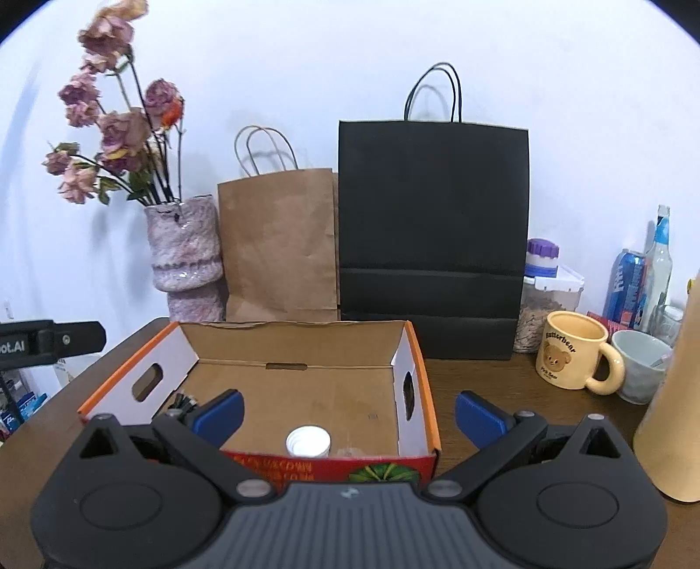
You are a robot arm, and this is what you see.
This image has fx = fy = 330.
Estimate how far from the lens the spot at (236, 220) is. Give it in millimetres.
504 mm

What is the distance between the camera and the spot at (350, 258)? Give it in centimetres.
43.5 cm

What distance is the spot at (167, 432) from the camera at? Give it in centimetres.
7.2 cm

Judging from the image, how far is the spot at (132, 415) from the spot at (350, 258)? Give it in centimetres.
34.1 cm

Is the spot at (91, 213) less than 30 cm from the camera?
no

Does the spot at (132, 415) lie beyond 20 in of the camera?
no

